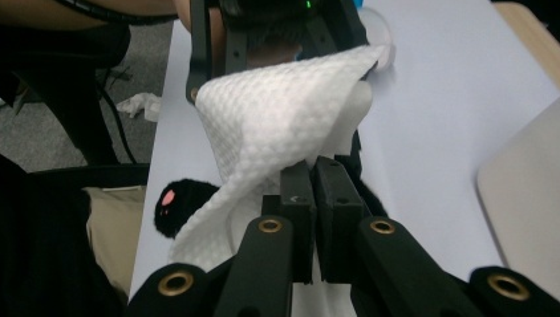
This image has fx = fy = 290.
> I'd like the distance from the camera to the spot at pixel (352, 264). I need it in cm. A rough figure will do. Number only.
8
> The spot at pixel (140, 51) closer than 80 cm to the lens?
no
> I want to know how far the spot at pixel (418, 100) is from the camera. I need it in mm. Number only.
354
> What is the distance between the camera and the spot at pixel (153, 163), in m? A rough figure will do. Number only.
0.29
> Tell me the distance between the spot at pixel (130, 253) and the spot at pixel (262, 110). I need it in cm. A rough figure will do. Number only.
33
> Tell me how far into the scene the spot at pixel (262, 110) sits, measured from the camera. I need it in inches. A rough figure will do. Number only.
4
